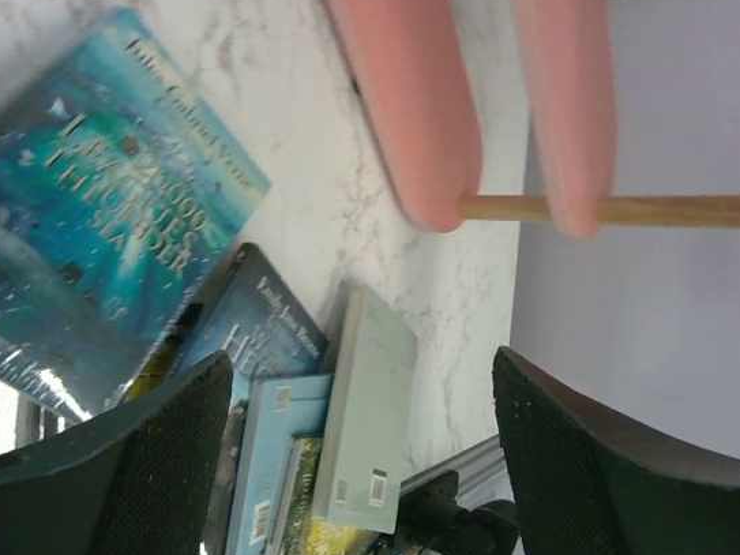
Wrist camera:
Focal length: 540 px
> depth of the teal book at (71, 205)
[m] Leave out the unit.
0.300
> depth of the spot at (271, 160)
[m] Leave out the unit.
0.460
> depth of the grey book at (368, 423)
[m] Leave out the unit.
0.502
